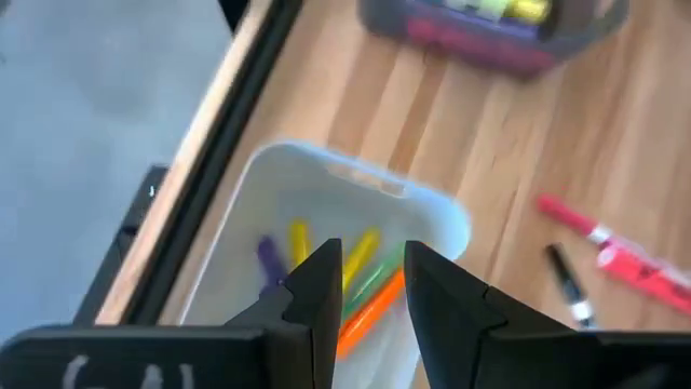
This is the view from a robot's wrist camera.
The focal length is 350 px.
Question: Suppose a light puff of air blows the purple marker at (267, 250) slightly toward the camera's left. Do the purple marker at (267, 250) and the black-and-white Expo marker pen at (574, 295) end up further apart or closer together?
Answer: further apart

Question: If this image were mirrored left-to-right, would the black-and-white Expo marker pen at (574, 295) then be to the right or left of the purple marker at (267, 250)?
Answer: left

